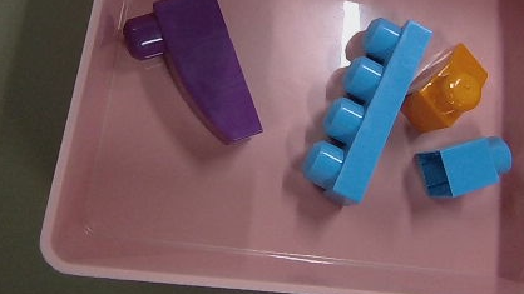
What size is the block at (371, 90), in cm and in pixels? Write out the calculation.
Physical size ≈ 12.1 cm
Opposite edges: (327, 195), (398, 27)
Apparent size = √((398 − 327)² + (195 − 27)²) = 182 px
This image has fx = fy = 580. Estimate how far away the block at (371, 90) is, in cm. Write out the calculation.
Depth = focal length × physical size / apparent size = 580 × 12.1 / 182 = 38.6 cm
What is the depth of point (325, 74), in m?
0.399
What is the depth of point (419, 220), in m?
0.395
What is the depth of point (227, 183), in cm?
36.4
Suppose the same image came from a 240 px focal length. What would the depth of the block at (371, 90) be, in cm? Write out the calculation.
Depth = focal length × physical size / apparent size = 240 × 12.1 / 182 = 16.0 cm
